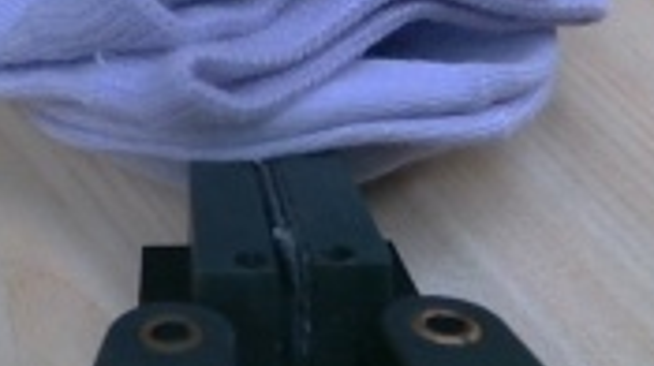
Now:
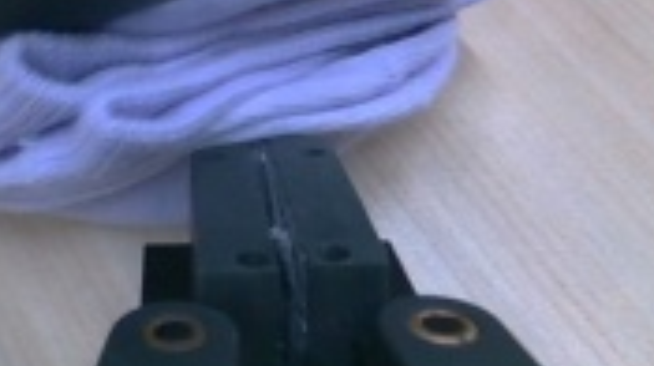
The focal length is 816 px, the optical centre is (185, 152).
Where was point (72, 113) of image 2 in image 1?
moved
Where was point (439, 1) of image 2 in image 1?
moved
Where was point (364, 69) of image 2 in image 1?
moved
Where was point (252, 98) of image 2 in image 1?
moved
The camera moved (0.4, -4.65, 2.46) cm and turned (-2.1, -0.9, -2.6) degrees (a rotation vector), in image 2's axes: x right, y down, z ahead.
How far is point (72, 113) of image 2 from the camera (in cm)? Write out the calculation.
Match in image 1: it moved, so can't triangulate
Estimated depth ≈ 9.9 cm
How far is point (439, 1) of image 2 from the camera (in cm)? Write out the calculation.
Match in image 1: it moved, so can't triangulate
Estimated depth ≈ 10.1 cm
